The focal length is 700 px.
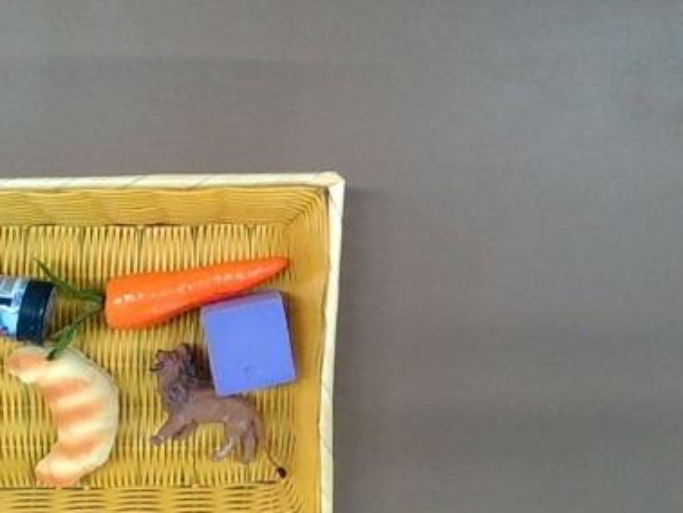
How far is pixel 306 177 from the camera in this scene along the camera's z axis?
0.49m

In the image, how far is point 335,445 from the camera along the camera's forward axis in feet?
1.90

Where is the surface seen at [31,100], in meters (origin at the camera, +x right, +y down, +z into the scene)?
(-0.233, -0.118, 0.511)

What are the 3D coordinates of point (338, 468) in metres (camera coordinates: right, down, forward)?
(-0.003, 0.179, 0.583)

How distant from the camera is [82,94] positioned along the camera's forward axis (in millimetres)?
516

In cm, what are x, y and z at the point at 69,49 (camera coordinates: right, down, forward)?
(-20.3, -15.5, 51.1)

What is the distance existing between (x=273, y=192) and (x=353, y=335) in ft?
0.48

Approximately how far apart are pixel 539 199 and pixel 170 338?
0.31 meters

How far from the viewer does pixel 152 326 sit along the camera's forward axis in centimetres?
54.1

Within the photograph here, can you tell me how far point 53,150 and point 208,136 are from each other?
0.12 m

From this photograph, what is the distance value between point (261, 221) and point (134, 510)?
253mm

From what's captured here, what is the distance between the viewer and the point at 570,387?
0.60 metres

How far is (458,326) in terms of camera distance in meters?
0.58

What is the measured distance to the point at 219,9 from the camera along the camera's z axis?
524 millimetres

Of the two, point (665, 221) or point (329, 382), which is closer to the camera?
point (329, 382)

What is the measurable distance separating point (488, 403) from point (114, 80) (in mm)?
397

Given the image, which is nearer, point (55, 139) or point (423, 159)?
point (55, 139)

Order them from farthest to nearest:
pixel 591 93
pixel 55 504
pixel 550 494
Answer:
pixel 550 494
pixel 591 93
pixel 55 504

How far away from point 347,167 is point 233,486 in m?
0.28

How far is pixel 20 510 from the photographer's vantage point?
0.53 metres

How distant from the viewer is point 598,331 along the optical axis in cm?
60.1

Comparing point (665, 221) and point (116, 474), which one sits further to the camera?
point (665, 221)

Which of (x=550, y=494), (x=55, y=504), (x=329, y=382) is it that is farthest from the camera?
(x=550, y=494)
